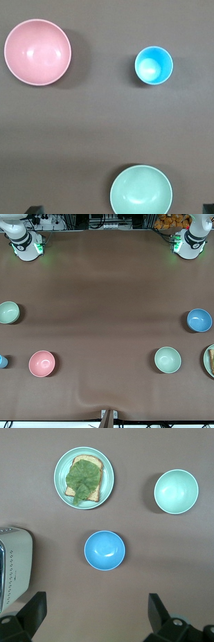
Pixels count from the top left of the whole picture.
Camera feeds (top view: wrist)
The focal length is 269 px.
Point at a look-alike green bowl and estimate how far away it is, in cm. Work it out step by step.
Location: (140, 196)
Endpoints: (109, 195), (172, 195)
Apparent size = 172 − 109 = 63 px
True size ≈ 14.2 cm
Distance from the camera = focal length × true size ÷ apparent size = 269 × 14.2 ÷ 63 = 60.6 cm
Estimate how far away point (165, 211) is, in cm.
60.3
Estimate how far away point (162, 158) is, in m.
0.632
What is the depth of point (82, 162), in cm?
61.6
